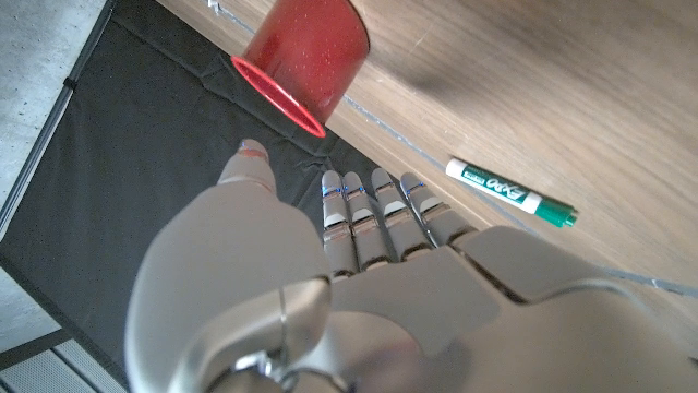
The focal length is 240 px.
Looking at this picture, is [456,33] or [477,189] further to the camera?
[477,189]

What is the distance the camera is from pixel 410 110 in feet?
0.837

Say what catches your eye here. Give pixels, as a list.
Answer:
- cup (302, 55)

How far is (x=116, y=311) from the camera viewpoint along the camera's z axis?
0.684 metres

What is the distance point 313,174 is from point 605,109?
537 mm

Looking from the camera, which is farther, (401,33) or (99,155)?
(99,155)

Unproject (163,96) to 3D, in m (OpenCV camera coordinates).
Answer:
(-0.510, -0.275, 0.684)

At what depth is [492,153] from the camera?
0.223 m

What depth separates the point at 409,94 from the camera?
0.228m

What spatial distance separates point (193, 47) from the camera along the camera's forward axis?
67.9cm

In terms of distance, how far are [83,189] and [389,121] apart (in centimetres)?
91.3

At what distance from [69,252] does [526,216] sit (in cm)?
111.6

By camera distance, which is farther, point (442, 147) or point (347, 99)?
point (347, 99)

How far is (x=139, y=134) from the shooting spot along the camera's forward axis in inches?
27.14

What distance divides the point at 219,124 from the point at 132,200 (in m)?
0.322

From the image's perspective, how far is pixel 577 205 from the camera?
20.6 centimetres

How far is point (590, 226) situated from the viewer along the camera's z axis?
0.222 m

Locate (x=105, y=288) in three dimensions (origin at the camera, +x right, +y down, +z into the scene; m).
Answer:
(-0.680, 0.225, 0.692)
